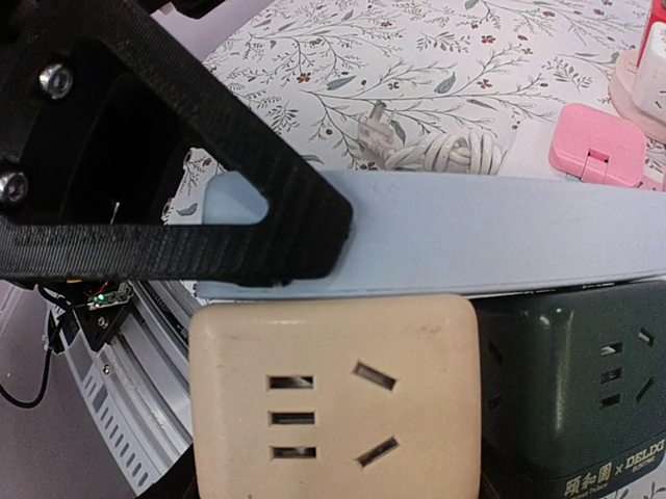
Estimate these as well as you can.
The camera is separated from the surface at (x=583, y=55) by 26.2 cm.
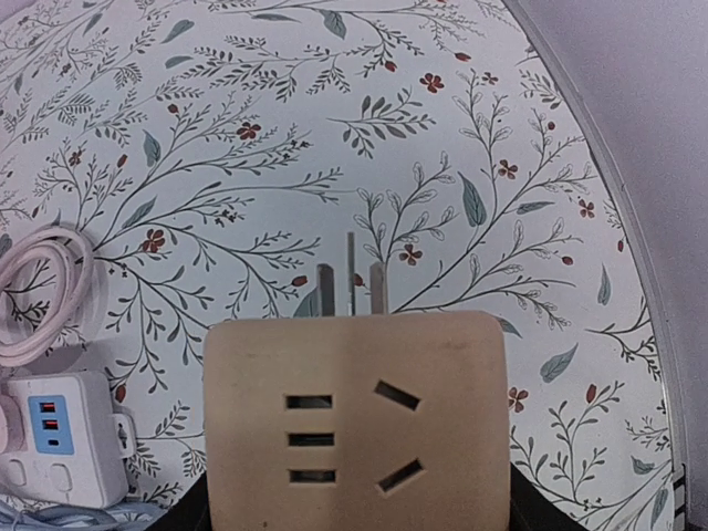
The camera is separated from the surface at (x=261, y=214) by 21.1 cm.
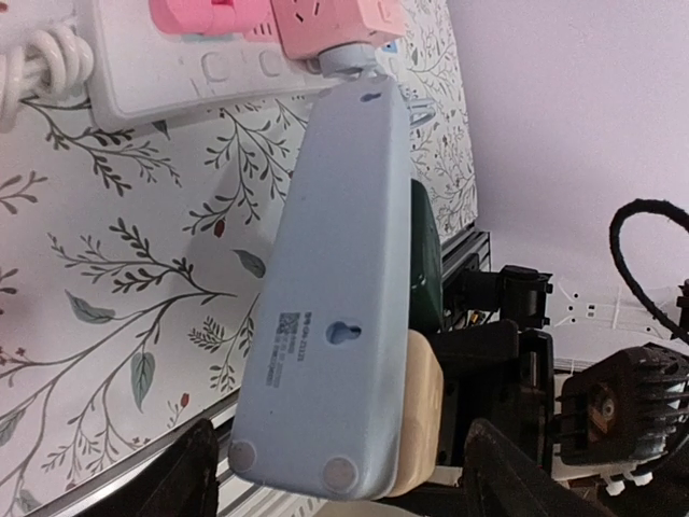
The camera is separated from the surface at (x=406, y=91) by 41.0 cm.
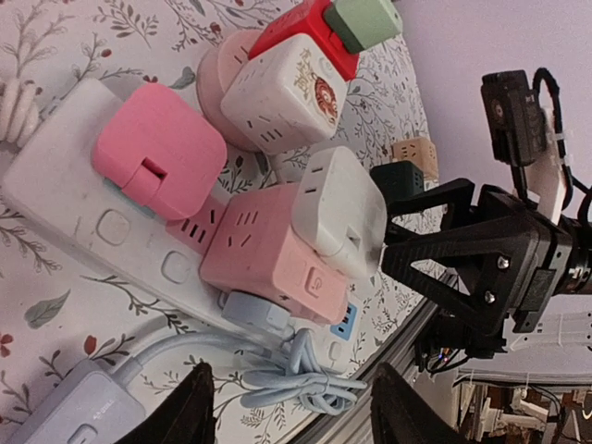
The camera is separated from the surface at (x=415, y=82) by 61.6 cm.
